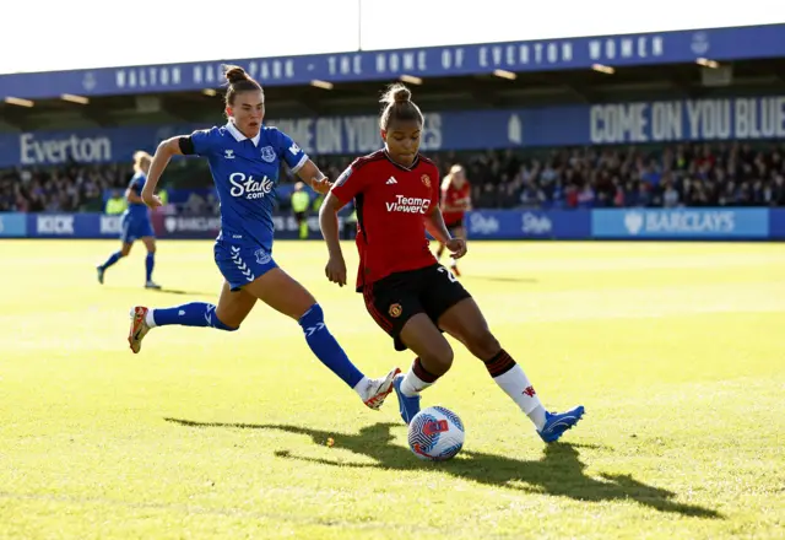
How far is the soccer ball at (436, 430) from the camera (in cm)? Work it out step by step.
Endpoints: (407, 433), (464, 433)
Actual size ≈ 29.3 cm
Apparent size = 464 − 407 = 57 px
Focal length ≈ 1120 px
Depth = focal length × actual size / apparent size = 1120 × 29.3 / 57 = 575.7 cm
